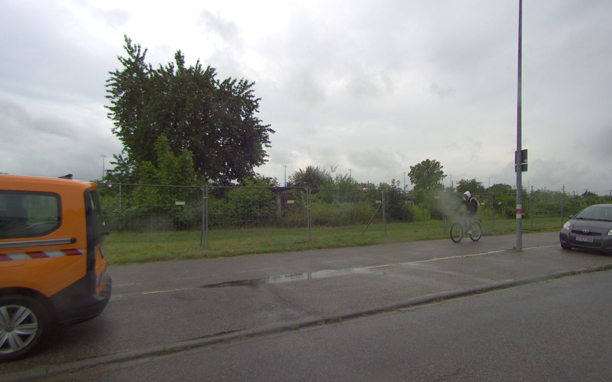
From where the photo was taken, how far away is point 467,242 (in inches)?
456

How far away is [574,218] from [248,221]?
45.0 feet

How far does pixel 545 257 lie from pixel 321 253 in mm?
5813

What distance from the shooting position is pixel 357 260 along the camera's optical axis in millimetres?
8414

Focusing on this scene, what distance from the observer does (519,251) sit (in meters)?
9.90

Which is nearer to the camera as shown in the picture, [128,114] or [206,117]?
[128,114]

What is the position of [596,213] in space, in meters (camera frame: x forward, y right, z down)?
(11.08, 9.18, 0.70)

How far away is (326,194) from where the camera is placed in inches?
1130

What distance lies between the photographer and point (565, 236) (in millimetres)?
11318

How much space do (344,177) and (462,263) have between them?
21070mm

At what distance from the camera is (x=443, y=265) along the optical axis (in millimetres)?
7901

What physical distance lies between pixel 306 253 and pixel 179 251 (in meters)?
3.35

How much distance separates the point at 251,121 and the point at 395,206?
12.8 meters

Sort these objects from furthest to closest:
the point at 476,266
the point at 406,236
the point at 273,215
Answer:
the point at 273,215 → the point at 406,236 → the point at 476,266

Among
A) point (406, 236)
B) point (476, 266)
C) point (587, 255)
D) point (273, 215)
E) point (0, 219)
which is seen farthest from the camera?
point (273, 215)

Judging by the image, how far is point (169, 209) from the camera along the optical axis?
659 inches

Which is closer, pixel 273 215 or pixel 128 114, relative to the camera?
pixel 273 215

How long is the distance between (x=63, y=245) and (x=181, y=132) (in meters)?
21.8

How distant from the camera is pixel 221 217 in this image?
17.7 meters

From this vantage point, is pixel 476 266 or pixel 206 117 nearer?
pixel 476 266

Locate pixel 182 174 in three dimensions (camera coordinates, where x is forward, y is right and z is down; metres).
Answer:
(16.84, -6.08, -0.78)

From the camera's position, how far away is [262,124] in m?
27.2

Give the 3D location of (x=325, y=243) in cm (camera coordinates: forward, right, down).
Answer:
(1112, 62, 163)
